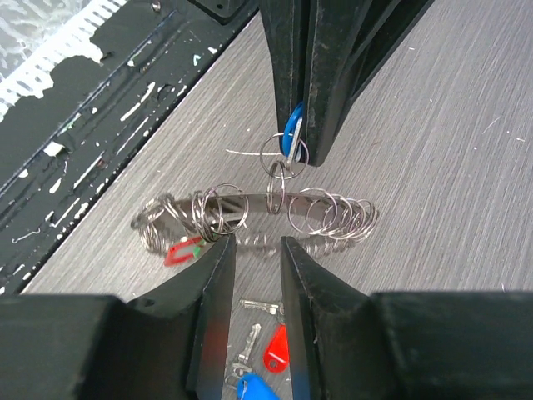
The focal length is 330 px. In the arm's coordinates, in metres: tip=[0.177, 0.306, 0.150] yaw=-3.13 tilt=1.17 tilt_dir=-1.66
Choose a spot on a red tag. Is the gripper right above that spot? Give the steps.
Red tag: pixel (276, 354)
Spot straight below the gripper: (221, 269)
Gap right in the image ≈ 0.048 m
Gap up in the image ≈ -0.069 m
Image right, in the arm's axes = (cos(yaw), sin(yaw)) = (cos(-3.13), sin(-3.13)) = (-1.000, -0.012)
Image up, in the arm's axes = (-sin(yaw), cos(yaw)) = (0.012, -1.000)
Move = gap right * image right + gap up * image up = 0.048 * (-1.000, -0.012) + (-0.069) * (0.012, -1.000) = (-0.049, 0.068) m
New position = tip + move = (0.177, 0.306) + (-0.049, 0.068) = (0.128, 0.374) m
Distance to move = sqrt((-0.049)^2 + 0.068^2) = 0.084 m
Lined up (within 0.02 m)? 0.084 >= 0.02, so no
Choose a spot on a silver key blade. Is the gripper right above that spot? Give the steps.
Silver key blade: pixel (243, 357)
Spot straight below the gripper: (221, 269)
Gap right in the image ≈ 0.021 m
Gap up in the image ≈ -0.070 m
Image right, in the arm's axes = (cos(yaw), sin(yaw)) = (cos(-3.13), sin(-3.13)) = (-1.000, -0.012)
Image up, in the arm's axes = (-sin(yaw), cos(yaw)) = (0.012, -1.000)
Move = gap right * image right + gap up * image up = 0.021 * (-1.000, -0.012) + (-0.070) * (0.012, -1.000) = (-0.022, 0.070) m
New position = tip + move = (0.177, 0.306) + (-0.022, 0.070) = (0.155, 0.376) m
Distance to move = sqrt((-0.022)^2 + 0.070^2) = 0.073 m
Lined up (within 0.02 m)? 0.073 >= 0.02, so no
